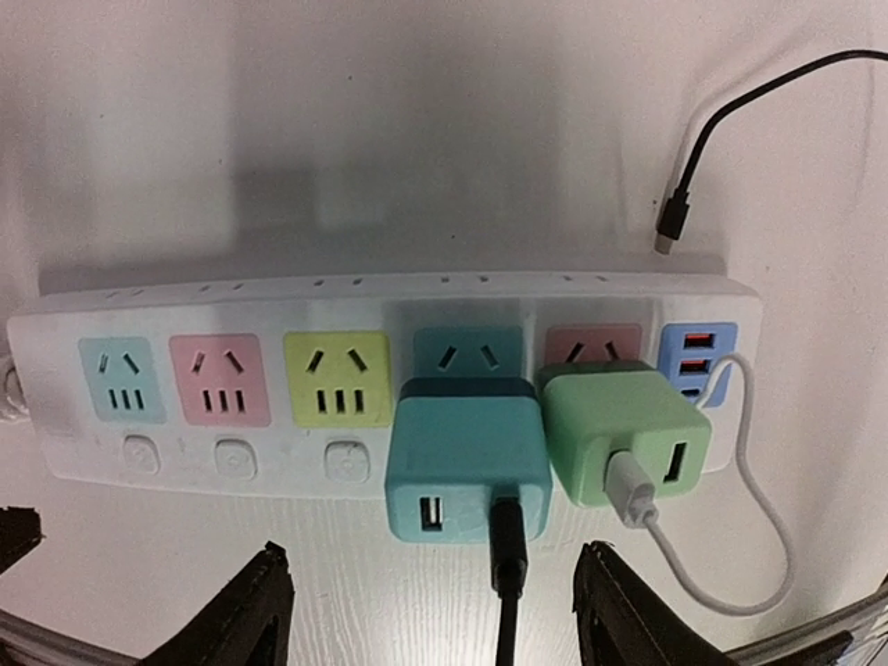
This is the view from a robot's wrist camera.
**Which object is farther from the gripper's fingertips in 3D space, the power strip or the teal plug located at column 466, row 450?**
The power strip

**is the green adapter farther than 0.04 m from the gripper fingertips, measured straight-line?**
Yes

